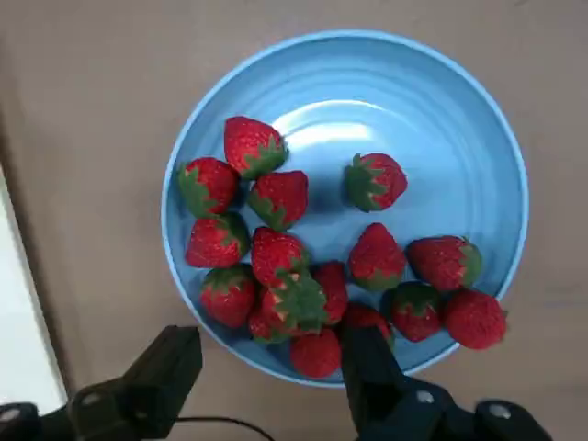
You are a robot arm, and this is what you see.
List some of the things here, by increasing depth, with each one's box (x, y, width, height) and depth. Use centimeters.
red strawberry: [262, 269, 65, 66]; 17.3 cm
red strawberry: [178, 157, 61, 60]; 17.6 cm
red strawberry: [345, 153, 62, 59]; 17.7 cm
red strawberry: [224, 117, 64, 62]; 17.8 cm
red strawberry: [443, 288, 63, 62]; 18.0 cm
red strawberry: [247, 171, 61, 60]; 18.1 cm
red strawberry: [186, 213, 63, 54]; 18.9 cm
red strawberry: [407, 235, 75, 56]; 19.0 cm
red strawberry: [348, 223, 58, 68]; 19.1 cm
red strawberry: [252, 227, 57, 61]; 19.2 cm
red strawberry: [200, 265, 55, 63]; 19.6 cm
blue plate: [161, 30, 367, 357]; 19.6 cm
red strawberry: [390, 282, 51, 60]; 19.8 cm
red strawberry: [248, 308, 41, 36]; 20.0 cm
red strawberry: [290, 329, 52, 50]; 20.2 cm
red strawberry: [314, 261, 34, 63]; 20.4 cm
red strawberry: [344, 303, 50, 45]; 21.0 cm
white board: [0, 167, 67, 246]; 24.3 cm

